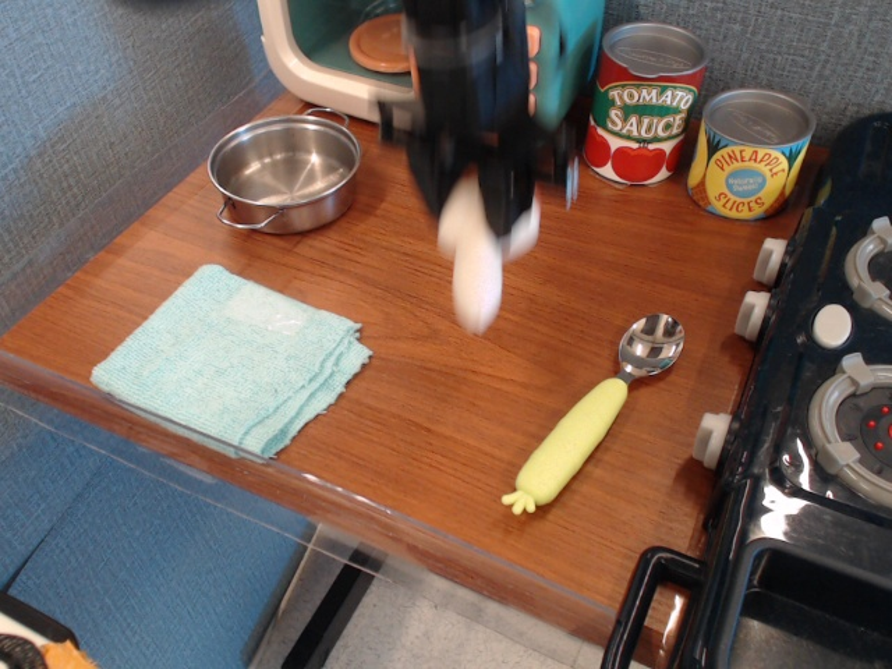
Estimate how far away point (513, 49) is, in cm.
35.2
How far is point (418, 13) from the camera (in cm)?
31.9
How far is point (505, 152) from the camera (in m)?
0.353
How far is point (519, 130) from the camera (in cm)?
36.1
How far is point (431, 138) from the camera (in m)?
0.368
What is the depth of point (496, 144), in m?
0.357
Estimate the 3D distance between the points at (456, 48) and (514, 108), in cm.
5.4
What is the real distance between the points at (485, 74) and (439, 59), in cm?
2.4
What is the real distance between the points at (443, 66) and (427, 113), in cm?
3.7
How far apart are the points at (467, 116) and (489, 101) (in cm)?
1.2
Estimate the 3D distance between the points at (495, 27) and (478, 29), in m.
0.012
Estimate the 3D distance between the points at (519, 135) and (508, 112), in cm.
1.5
